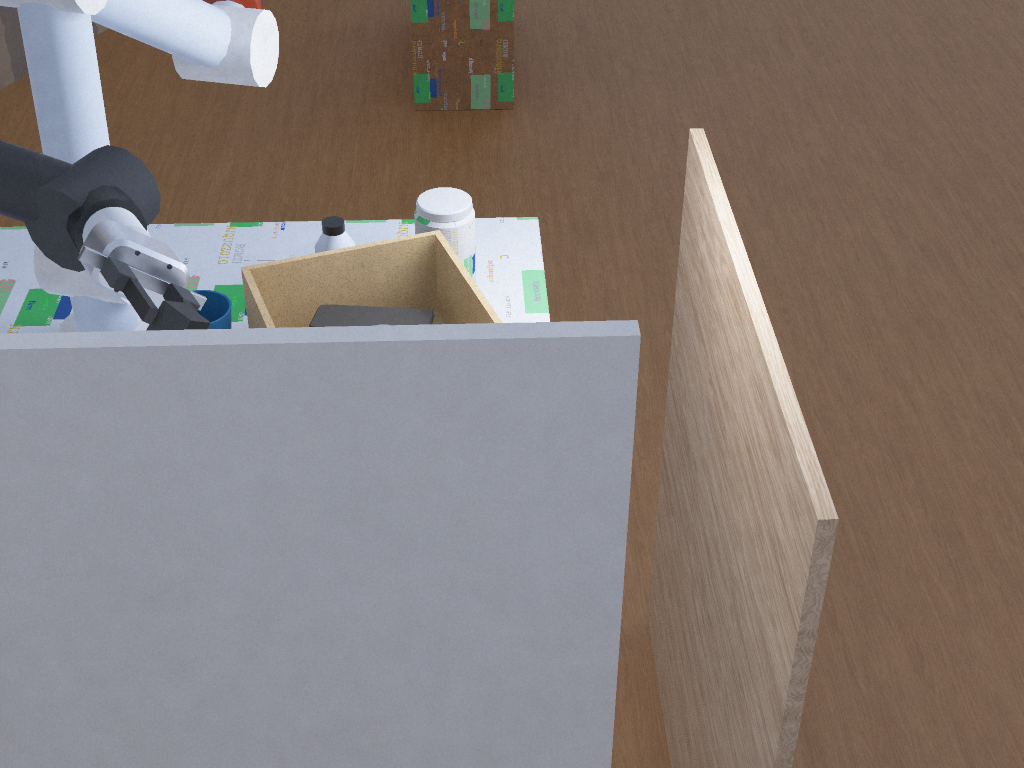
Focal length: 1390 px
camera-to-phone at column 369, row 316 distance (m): 1.73
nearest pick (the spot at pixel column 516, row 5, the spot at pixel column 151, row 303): spot at pixel column 151, row 303
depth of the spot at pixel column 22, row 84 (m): 4.55
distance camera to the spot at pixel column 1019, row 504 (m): 2.88
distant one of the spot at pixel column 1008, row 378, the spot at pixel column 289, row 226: spot at pixel column 1008, row 378
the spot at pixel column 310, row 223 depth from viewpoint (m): 2.06
